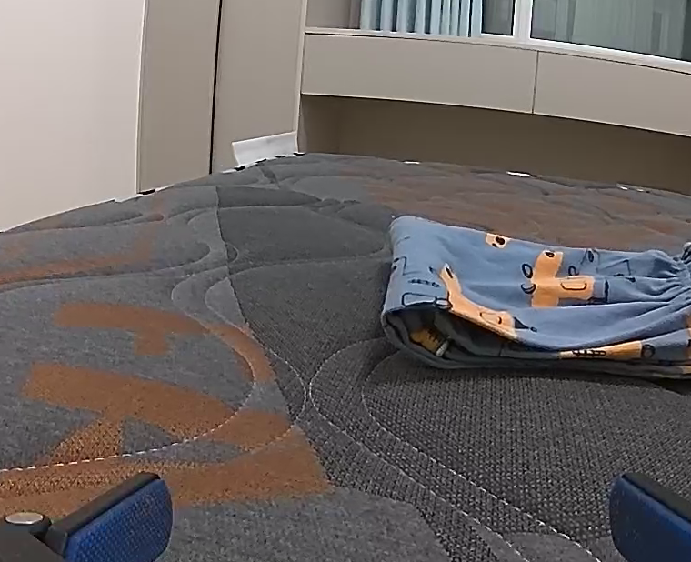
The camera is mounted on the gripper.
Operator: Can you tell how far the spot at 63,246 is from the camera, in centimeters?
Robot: Approx. 51.9 centimeters
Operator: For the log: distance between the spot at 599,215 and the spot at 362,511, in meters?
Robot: Approx. 0.811 meters
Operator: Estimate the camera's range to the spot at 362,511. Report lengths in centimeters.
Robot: Approx. 20.2 centimeters
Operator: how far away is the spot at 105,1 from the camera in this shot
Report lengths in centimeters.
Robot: Approx. 178.0 centimeters
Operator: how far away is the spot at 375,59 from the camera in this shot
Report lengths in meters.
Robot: Approx. 1.899 meters
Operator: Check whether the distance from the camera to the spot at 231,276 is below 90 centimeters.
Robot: Yes
